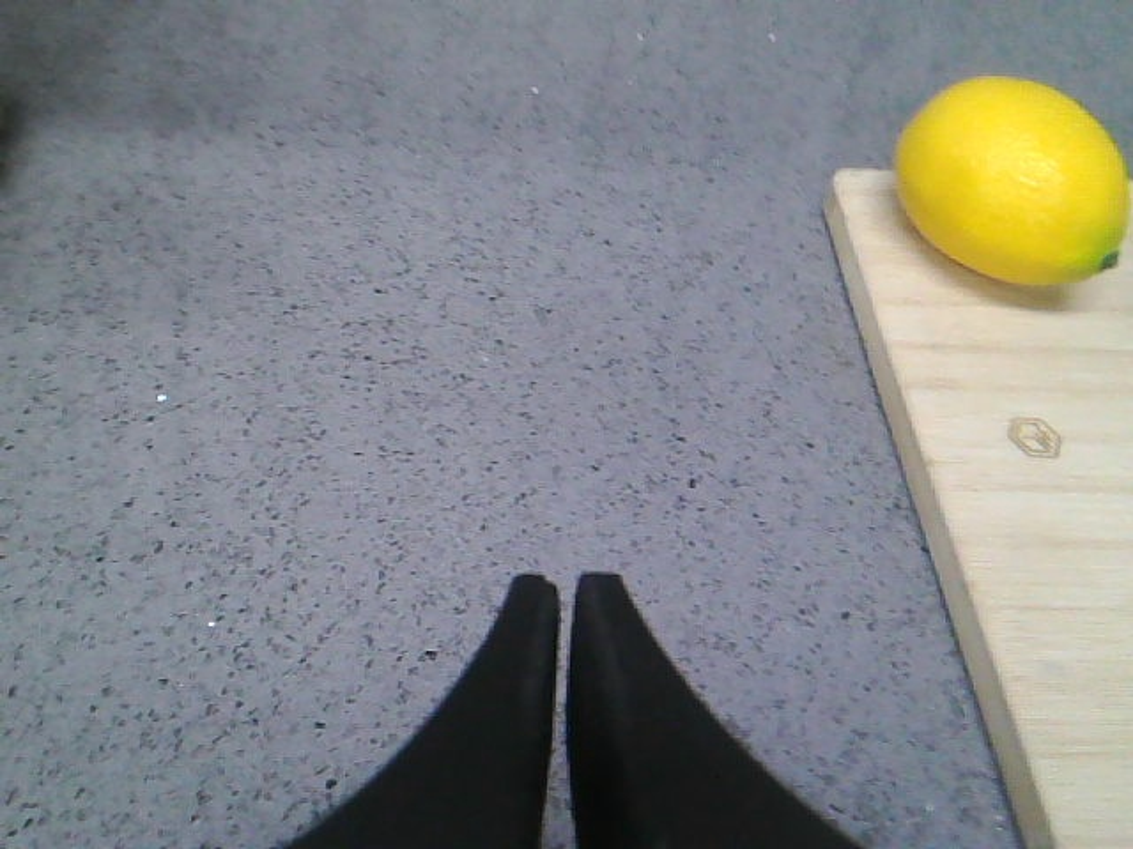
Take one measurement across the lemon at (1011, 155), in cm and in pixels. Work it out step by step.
Real span: about 7.2 cm
Opposite edges: (1011, 78), (1011, 282)
Apparent span = 282 - 78 = 204 px
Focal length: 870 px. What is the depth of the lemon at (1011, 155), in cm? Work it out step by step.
Distance from the camera = focal length * real span / apparent span = 870 * 7.2 / 204 = 30.7 cm
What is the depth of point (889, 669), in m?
0.260
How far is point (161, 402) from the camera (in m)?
0.303
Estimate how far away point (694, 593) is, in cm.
27.2
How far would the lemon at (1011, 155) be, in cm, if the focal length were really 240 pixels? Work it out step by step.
Distance from the camera = focal length * real span / apparent span = 240 * 7.2 / 204 = 8.5 cm
